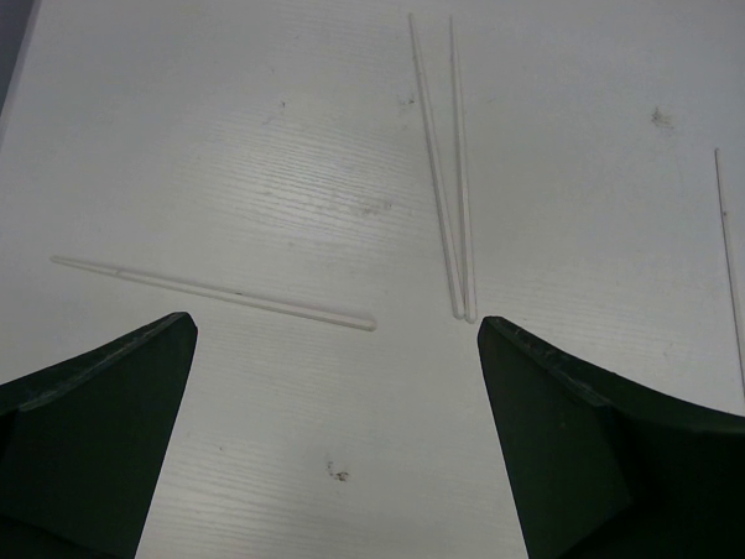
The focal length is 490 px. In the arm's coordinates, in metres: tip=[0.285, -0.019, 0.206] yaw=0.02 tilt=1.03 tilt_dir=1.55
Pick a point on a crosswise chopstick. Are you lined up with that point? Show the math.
Crosswise chopstick: at (211, 292)
Going straight down, the gripper lands at: (329, 334)
Error right in the picture ≈ -0.082 m
Error up in the picture ≈ 0.029 m
Picture right, in the arm's axes = (cos(yaw), sin(yaw)) = (cos(0.02), sin(0.02)) = (1.000, 0.020)
Picture up, in the arm's axes = (-sin(yaw), cos(yaw)) = (-0.020, 1.000)
Move = error right * picture right + error up * picture up = -0.082 * (1.000, 0.020) + 0.029 * (-0.020, 1.000) = (-0.083, 0.027) m
New position = tip + move = (0.285, -0.019) + (-0.083, 0.027) = (0.202, 0.008) m
Distance to move = sqrt((-0.083)^2 + 0.027^2) = 0.087 m
Lined up (within 0.02 m)? 0.087 >= 0.02, so no
